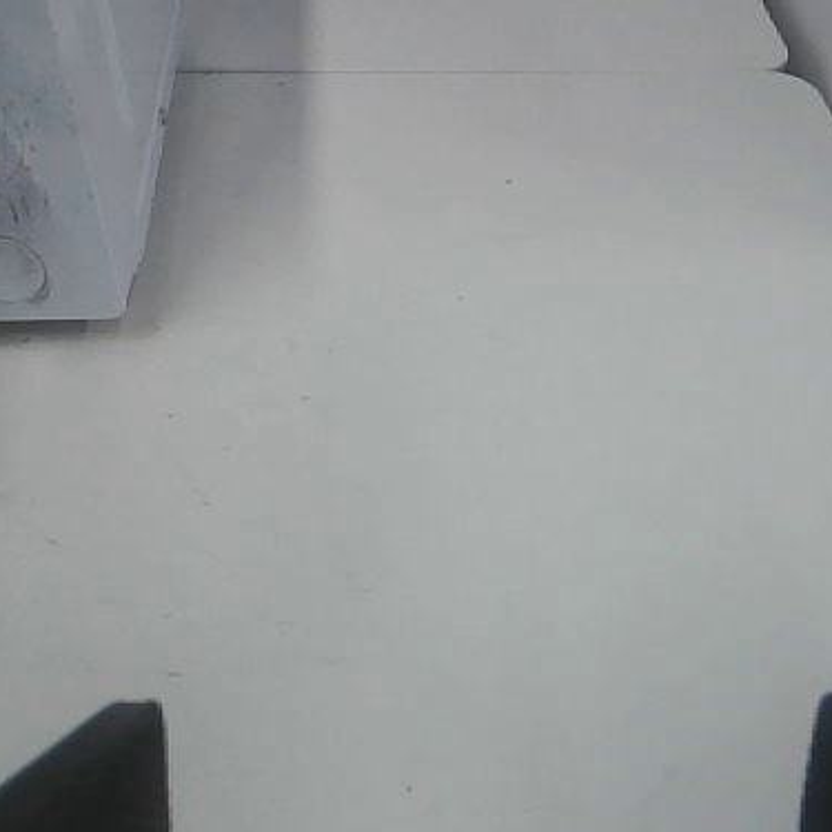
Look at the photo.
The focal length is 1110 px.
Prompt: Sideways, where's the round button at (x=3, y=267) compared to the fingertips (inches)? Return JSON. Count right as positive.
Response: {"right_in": -8}

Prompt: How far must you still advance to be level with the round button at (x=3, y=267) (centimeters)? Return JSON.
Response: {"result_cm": 38}

